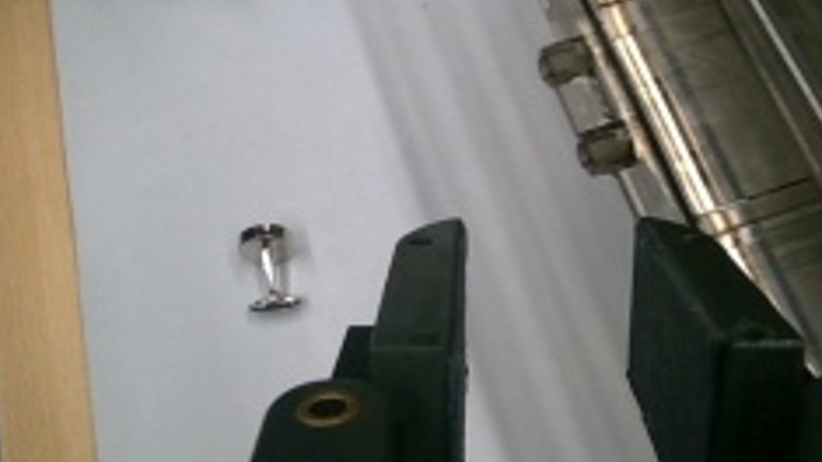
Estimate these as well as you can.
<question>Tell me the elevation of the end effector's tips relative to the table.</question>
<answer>about 13.9 cm</answer>
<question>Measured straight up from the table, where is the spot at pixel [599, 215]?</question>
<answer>about 0.0 cm</answer>
